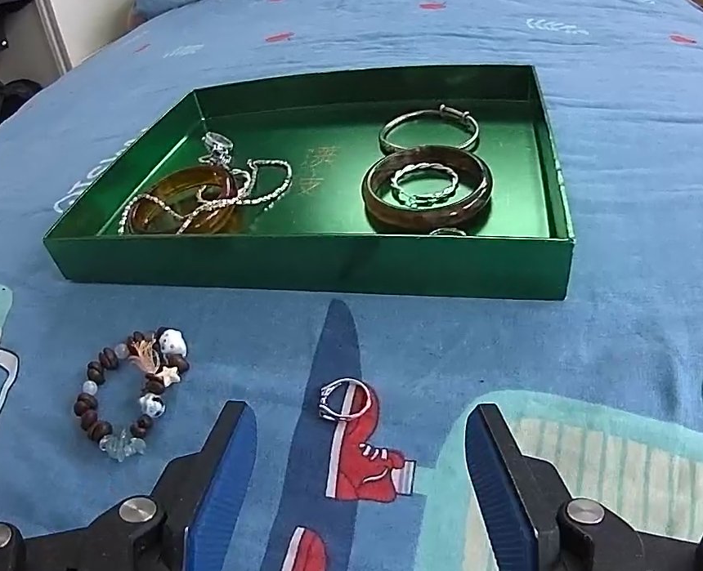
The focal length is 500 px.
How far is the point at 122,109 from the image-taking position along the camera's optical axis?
547 mm

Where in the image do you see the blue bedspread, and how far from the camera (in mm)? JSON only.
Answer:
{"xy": [636, 232], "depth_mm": 237}

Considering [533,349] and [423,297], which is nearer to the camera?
[533,349]

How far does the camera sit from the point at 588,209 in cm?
25.7

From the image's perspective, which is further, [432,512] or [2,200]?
[2,200]

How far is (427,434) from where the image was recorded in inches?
7.12

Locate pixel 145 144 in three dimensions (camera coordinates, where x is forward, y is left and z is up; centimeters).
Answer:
(36.4, 16.2, 11.1)

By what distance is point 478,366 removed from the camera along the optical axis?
0.646ft

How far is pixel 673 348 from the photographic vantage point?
0.181 metres

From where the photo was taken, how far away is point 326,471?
6.96 inches

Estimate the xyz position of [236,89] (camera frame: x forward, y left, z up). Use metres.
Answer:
(0.410, 0.101, 0.171)

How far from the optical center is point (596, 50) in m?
0.474

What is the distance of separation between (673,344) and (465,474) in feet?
0.351

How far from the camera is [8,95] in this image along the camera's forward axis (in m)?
1.272

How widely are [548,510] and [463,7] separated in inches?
30.63

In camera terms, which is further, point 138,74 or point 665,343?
point 138,74

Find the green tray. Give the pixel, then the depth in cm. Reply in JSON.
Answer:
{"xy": [317, 260], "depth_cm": 23.1}

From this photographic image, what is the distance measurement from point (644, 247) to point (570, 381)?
0.097 meters

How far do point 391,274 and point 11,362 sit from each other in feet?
0.763

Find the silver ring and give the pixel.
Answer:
[346,399]
